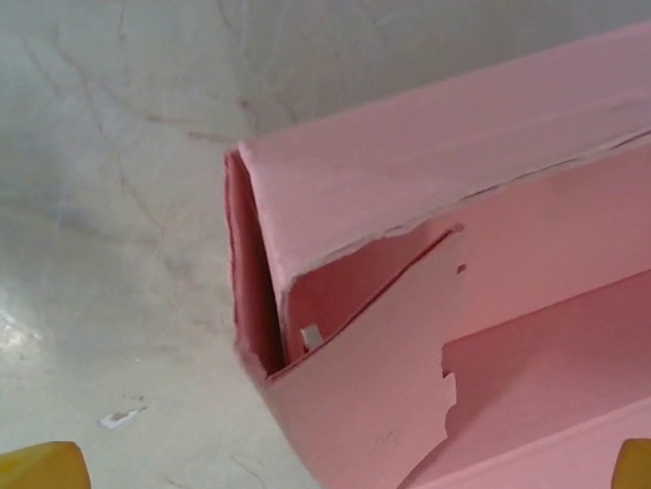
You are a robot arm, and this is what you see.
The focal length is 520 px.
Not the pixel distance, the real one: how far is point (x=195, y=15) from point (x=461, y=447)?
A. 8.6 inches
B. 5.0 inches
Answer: B
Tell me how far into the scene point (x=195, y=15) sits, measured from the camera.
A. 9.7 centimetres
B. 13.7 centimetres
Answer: A
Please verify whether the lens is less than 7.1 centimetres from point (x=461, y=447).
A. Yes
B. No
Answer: B
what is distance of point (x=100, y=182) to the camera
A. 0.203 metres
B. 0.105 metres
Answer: B
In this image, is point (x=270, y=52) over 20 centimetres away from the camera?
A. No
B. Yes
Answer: A
